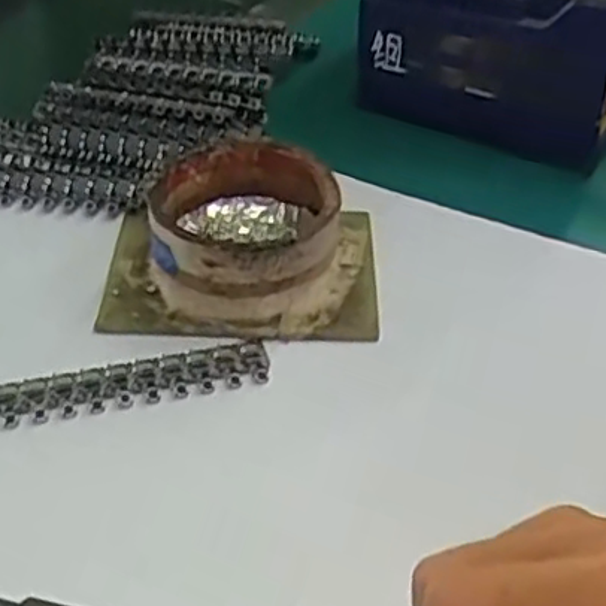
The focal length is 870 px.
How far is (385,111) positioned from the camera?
0.514 m

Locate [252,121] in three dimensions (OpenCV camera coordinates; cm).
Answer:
(-2.8, -10.1, 48.2)

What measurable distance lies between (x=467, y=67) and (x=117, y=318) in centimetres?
23.3

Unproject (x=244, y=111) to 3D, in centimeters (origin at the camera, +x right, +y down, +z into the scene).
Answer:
(-3.3, -10.6, 47.7)

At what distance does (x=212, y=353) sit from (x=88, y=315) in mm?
63

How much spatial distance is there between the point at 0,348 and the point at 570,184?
1.014 feet

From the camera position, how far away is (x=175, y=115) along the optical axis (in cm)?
47.0

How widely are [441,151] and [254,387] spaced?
220 mm

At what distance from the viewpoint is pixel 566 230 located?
1.627 feet

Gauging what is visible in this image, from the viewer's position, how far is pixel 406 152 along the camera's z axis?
518 mm

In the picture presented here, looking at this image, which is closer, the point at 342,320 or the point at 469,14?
the point at 342,320

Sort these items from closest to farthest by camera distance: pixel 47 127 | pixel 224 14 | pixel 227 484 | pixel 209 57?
pixel 227 484 < pixel 47 127 < pixel 209 57 < pixel 224 14

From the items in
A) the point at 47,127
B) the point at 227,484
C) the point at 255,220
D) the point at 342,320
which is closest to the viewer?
the point at 227,484

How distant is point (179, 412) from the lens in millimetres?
346

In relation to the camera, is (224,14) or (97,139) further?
(224,14)

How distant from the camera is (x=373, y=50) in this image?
0.493 m

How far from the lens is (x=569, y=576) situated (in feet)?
0.706

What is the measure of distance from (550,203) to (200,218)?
202 mm

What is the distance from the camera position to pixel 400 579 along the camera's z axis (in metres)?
0.334

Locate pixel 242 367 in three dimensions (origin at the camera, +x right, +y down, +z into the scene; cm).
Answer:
(-2.5, 2.6, 35.7)

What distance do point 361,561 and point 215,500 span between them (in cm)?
5.9

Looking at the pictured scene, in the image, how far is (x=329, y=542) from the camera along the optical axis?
33.7 centimetres

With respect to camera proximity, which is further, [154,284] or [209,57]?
[209,57]
